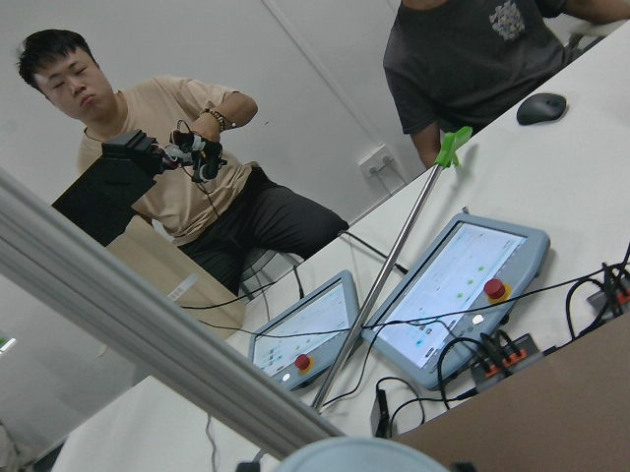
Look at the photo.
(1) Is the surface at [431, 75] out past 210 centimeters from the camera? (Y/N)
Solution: N
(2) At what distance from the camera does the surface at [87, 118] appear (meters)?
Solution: around 1.422 meters
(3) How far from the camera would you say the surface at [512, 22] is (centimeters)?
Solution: around 120.6 centimeters
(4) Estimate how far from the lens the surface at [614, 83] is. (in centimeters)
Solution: around 85.9 centimeters
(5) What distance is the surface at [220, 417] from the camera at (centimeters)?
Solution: around 46.0 centimeters
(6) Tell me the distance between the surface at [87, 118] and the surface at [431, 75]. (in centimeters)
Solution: around 105.0 centimeters
